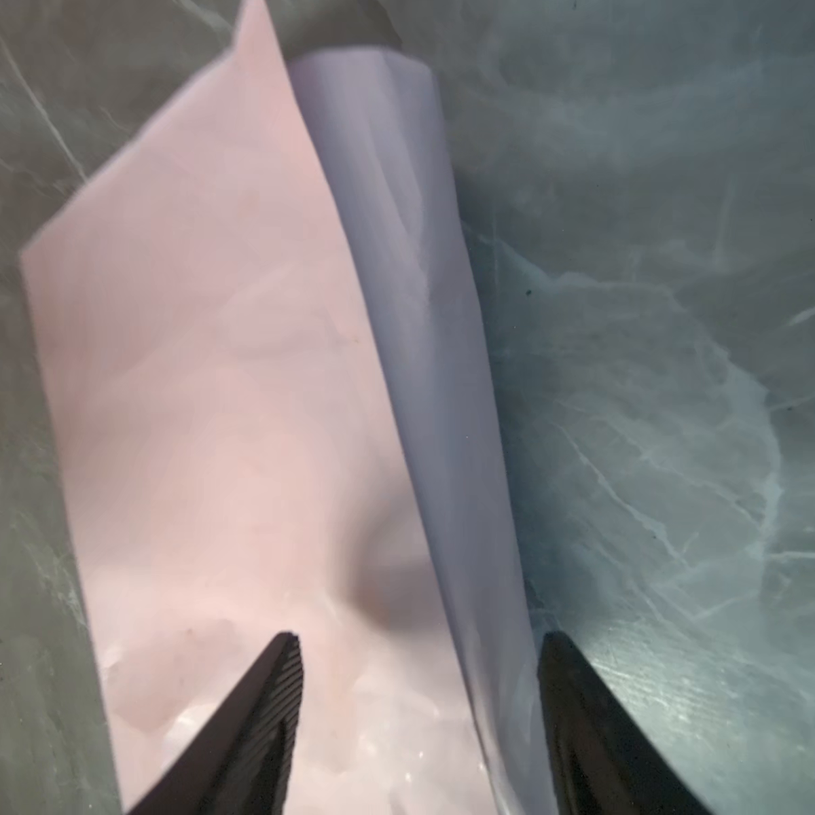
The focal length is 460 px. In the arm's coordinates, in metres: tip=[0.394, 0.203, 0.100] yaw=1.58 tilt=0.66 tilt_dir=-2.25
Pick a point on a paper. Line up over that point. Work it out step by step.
Paper: at (245, 511)
Where the gripper would land: (428, 639)
Offset right in the image: about -0.053 m
Offset up in the image: about 0.019 m
Image right, in the arm's axes = (cos(yaw), sin(yaw)) = (cos(1.58), sin(1.58)) = (-0.009, 1.000)
Image up, in the arm's axes = (-sin(yaw), cos(yaw)) = (-1.000, -0.009)
Move = offset right * image right + offset up * image up = -0.053 * (-0.009, 1.000) + 0.019 * (-1.000, -0.009) = (-0.019, -0.053) m
New position = tip + move = (0.394, 0.203) + (-0.019, -0.053) = (0.375, 0.150) m
Length of the move = sqrt((-0.019)^2 + (-0.053)^2) = 0.056 m
Lined up to begin with (within 0.02 m)? 0.056 >= 0.02, so no
